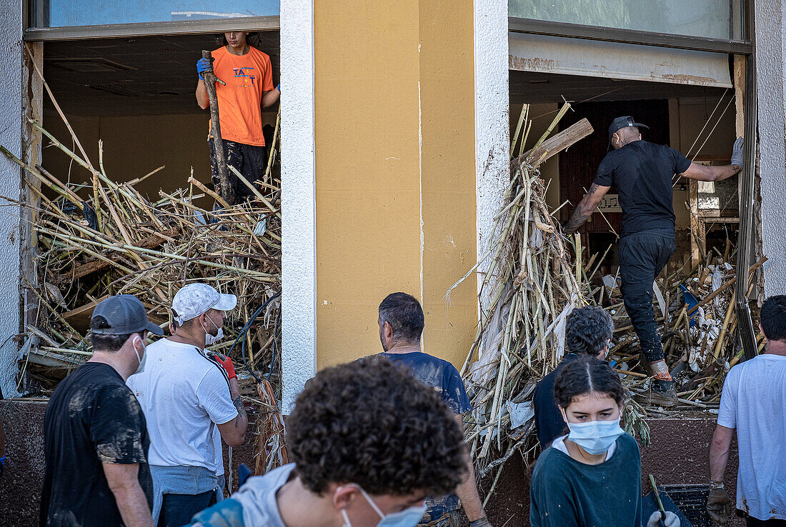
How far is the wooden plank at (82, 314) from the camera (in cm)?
502.7
